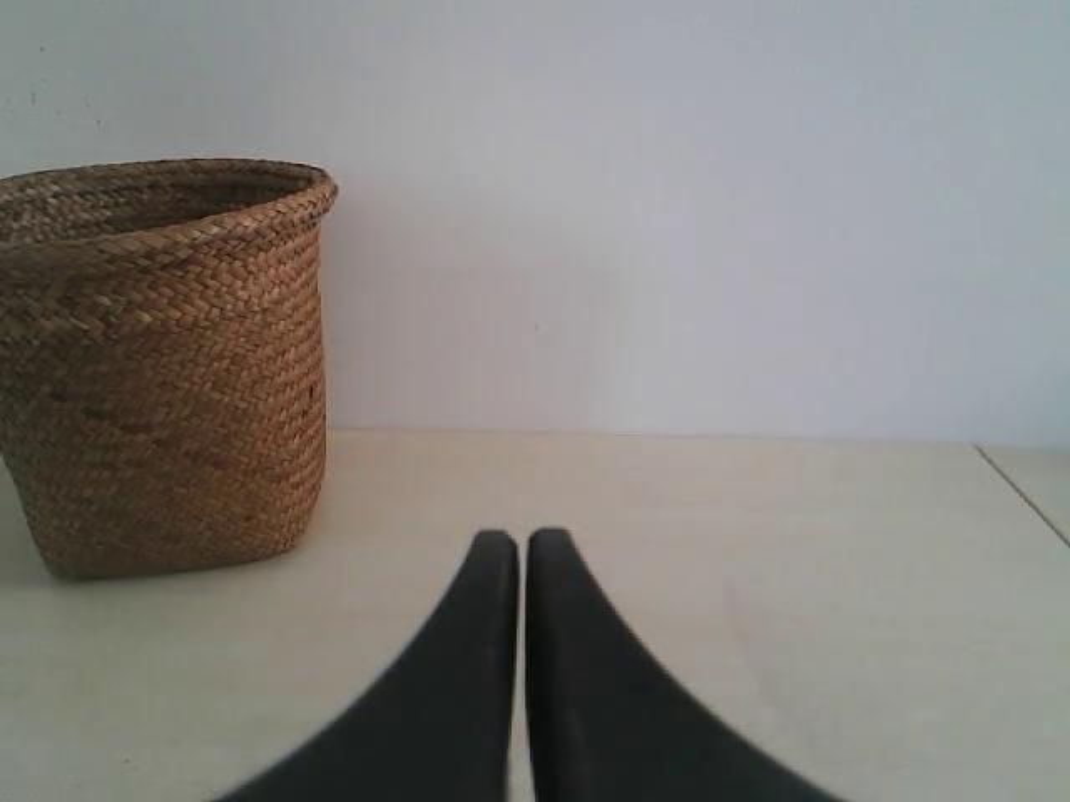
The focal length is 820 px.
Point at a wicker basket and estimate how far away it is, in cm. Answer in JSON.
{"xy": [161, 343], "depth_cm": 45.3}
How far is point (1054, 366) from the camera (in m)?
0.68
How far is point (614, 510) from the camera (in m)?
0.61
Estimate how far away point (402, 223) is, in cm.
64.8
